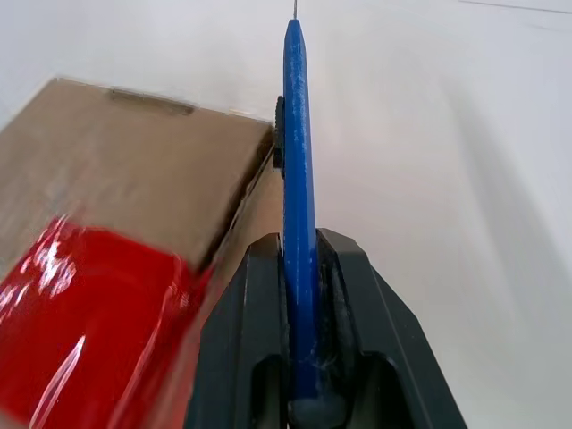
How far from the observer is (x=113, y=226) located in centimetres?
10.2

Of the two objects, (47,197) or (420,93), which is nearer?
(47,197)

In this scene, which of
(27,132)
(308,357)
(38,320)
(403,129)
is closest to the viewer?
(308,357)

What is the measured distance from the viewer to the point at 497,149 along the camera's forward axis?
0.563 feet

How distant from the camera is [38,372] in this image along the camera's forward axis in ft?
0.278

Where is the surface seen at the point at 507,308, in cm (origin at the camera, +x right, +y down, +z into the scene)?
(8.8, 3.6, 13.3)

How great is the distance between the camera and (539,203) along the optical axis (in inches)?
6.09

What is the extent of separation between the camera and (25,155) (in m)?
0.122

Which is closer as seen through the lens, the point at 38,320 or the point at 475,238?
the point at 38,320

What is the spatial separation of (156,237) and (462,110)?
17.0 cm

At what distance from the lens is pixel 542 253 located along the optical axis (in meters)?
0.143

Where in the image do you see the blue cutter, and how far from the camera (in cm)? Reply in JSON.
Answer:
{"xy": [298, 206], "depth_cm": 7.9}

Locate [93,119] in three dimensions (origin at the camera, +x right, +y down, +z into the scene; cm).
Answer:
(-6.7, -3.4, 12.6)

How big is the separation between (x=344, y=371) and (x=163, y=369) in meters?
0.047

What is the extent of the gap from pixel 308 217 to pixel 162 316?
0.144 ft

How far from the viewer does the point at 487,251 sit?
14.6cm

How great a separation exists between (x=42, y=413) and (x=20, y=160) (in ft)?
0.275

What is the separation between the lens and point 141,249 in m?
0.097
